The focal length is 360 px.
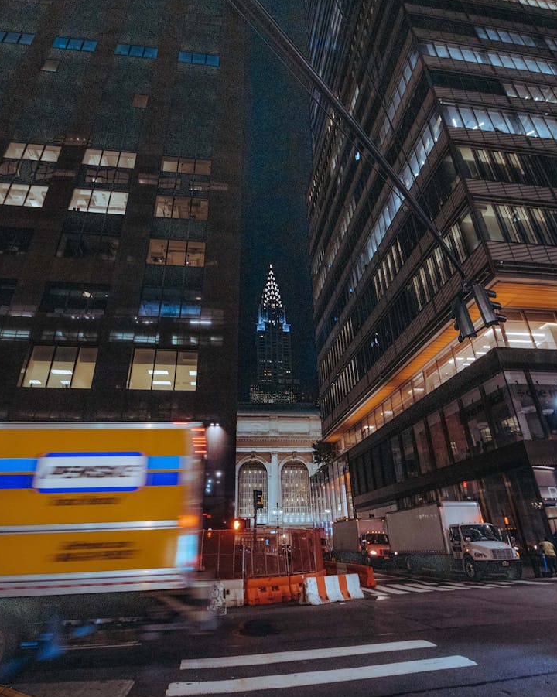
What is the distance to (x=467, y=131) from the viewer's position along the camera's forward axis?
1078 inches

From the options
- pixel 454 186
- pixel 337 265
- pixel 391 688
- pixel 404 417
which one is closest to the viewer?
pixel 391 688

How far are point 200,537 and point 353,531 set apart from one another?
18533mm

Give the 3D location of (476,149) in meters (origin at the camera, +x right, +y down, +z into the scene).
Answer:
(14.80, -14.86, 26.99)

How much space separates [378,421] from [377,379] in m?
6.90

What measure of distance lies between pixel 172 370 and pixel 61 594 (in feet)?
54.0

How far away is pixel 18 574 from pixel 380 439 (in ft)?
122

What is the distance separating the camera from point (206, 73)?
103ft

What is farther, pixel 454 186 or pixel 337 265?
pixel 337 265

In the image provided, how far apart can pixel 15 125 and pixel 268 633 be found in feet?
114

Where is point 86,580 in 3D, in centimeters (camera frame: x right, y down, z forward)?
(-290, 350, 553)

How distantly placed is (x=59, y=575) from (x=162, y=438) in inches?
94.9

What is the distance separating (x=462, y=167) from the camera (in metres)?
25.9

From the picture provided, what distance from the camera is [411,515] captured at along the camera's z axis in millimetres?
20061

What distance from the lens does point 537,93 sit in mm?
30660

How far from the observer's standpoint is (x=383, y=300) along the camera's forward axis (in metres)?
36.7

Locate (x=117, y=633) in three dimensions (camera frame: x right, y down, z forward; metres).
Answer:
(-3.45, 6.11, 7.85)

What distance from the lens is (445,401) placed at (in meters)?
28.2

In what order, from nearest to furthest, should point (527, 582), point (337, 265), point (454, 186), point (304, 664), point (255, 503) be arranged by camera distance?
point (304, 664) → point (527, 582) → point (255, 503) → point (454, 186) → point (337, 265)

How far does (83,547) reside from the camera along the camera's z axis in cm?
568

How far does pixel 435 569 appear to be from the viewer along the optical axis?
729 inches

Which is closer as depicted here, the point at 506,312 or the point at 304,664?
the point at 304,664

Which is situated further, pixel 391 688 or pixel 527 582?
pixel 527 582
